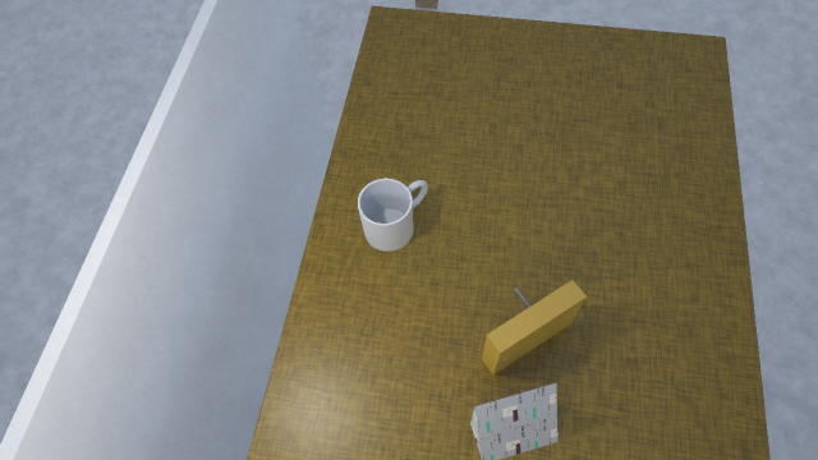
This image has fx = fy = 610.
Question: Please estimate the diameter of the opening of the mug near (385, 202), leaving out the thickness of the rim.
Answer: around 74 mm

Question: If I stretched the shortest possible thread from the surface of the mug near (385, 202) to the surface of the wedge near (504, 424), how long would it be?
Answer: around 283 mm

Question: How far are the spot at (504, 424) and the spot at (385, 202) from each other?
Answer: around 387 mm

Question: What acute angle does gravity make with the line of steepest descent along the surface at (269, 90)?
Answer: around 0 degrees

